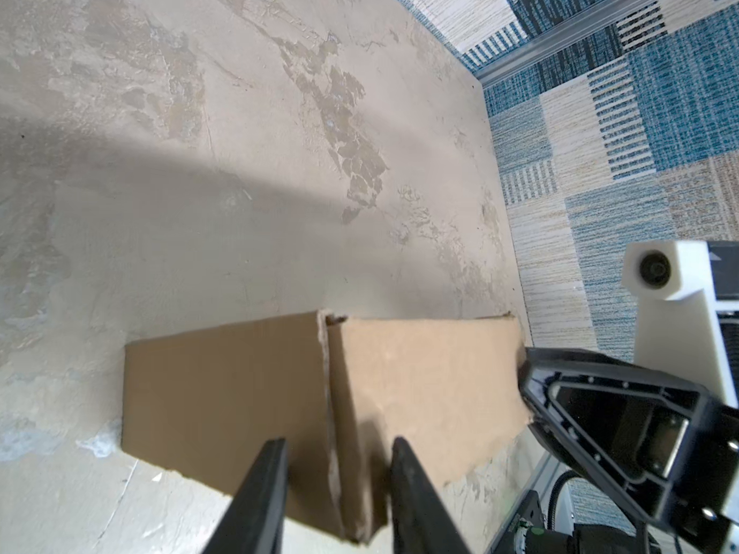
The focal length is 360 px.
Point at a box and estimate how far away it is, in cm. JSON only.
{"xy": [336, 384], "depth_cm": 8.7}
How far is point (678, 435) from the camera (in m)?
0.170
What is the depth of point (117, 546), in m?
0.174
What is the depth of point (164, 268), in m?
0.215
